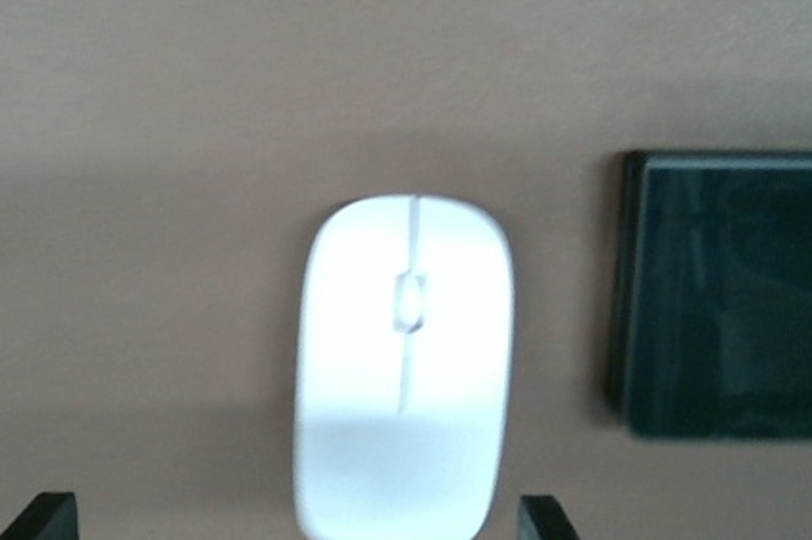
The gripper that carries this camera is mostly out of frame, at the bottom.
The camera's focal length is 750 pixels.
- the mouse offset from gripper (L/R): 3 centimeters right
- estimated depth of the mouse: 20 centimeters
